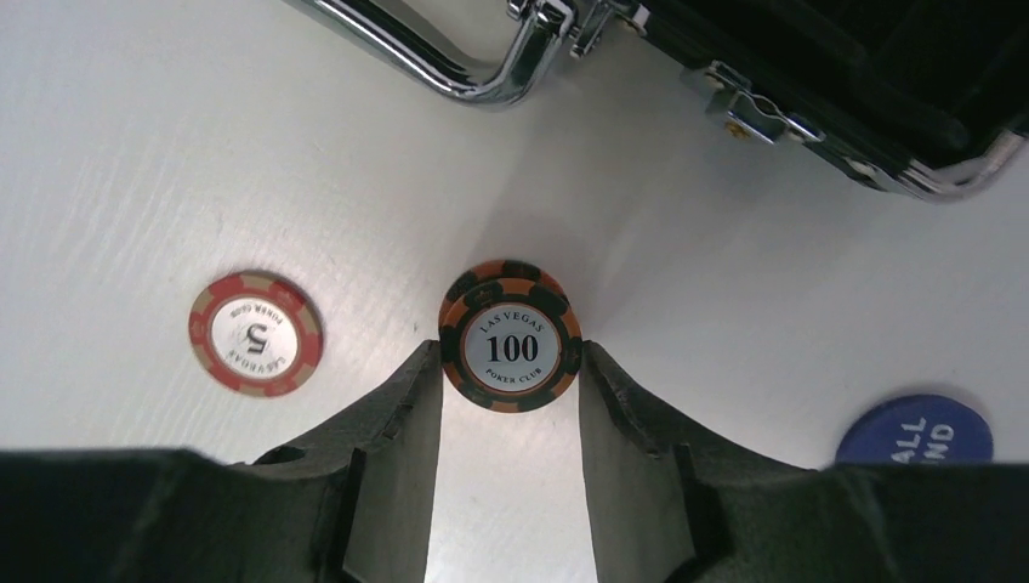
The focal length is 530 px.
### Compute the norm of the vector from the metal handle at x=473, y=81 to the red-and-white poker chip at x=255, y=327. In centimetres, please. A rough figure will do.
10 centimetres

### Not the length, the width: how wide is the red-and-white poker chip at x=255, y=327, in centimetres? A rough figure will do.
4 centimetres

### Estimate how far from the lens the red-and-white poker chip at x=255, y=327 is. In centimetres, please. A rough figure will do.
16 centimetres

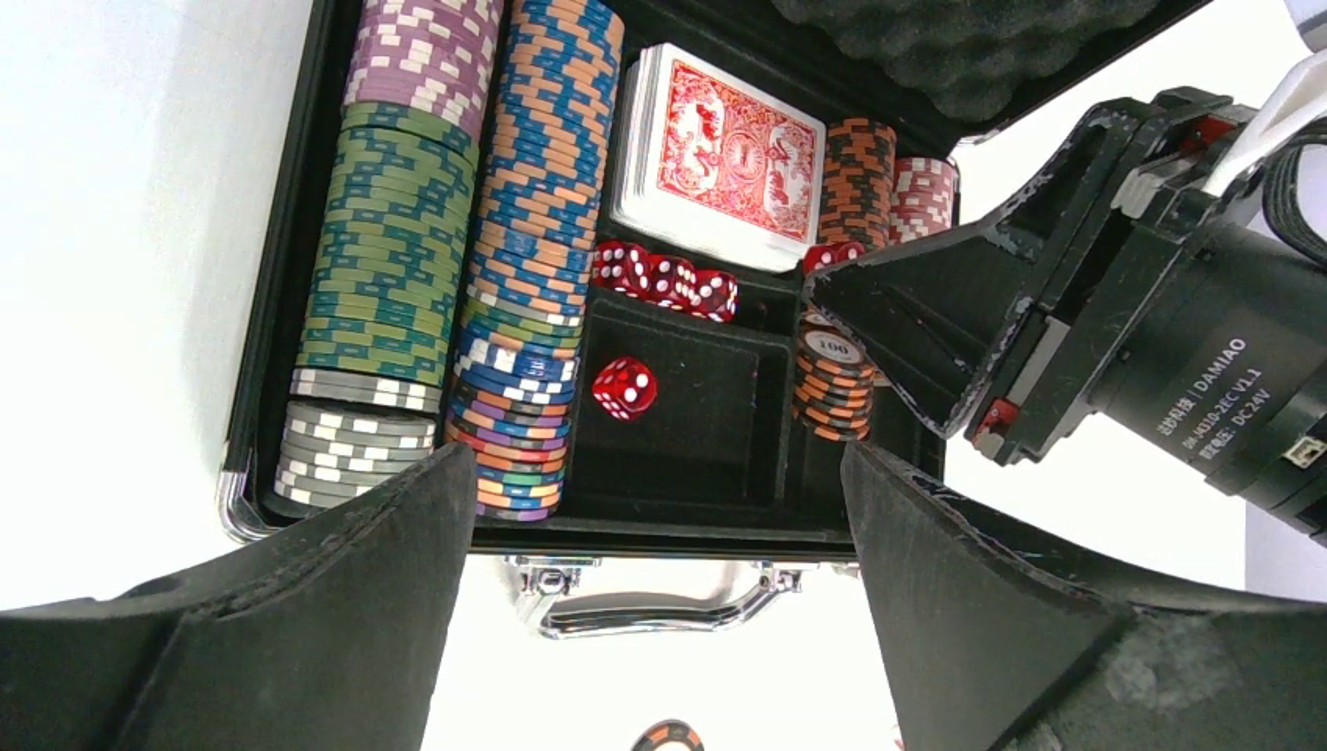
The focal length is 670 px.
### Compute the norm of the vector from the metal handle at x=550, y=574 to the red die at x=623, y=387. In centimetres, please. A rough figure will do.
7 centimetres

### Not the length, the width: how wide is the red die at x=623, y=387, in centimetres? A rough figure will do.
2 centimetres

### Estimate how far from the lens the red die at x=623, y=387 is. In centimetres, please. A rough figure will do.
25 centimetres

